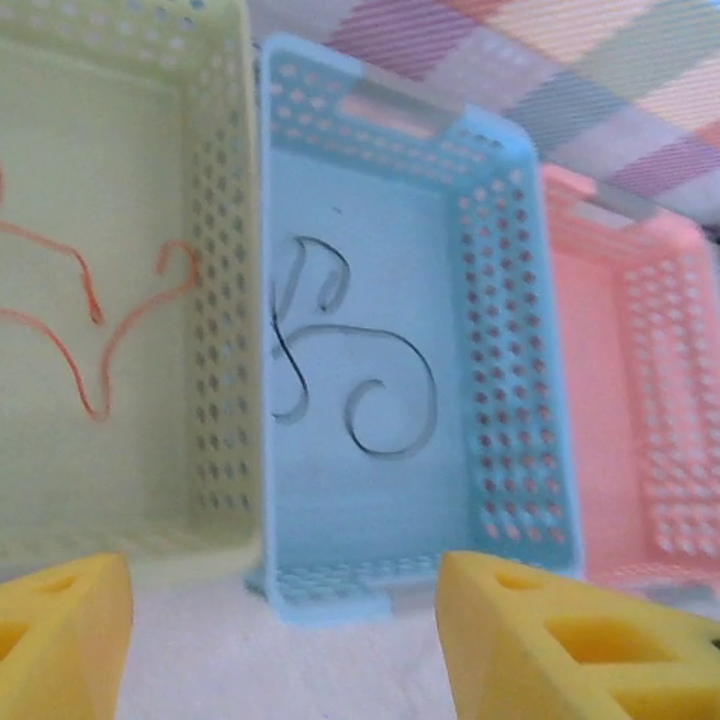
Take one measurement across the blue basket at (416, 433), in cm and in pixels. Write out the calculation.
Real size ~ 28.6 cm
Opposite edges: (414, 601), (427, 94)
Size in pixels = sqrt((427 - 414)**2 + (601 - 94)**2) = 507 px
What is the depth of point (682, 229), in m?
0.488
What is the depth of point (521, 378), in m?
0.388
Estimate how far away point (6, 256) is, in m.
0.301
